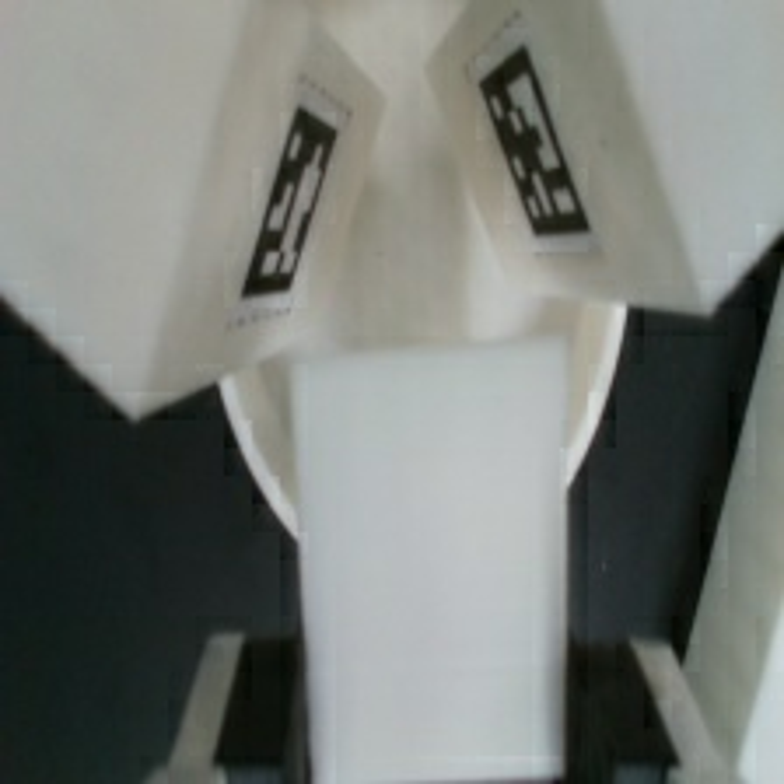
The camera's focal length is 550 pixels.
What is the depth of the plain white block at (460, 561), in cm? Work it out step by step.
Actual span ≈ 3.8 cm
Opposite edges: (302, 561), (565, 561)
Span in the image = 565 − 302 = 263 px
Depth = focal length × actual span ÷ span in the image = 550 × 3.8 ÷ 263 = 7.9 cm
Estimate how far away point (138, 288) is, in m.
0.067
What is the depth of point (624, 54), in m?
0.063
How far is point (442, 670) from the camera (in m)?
0.082
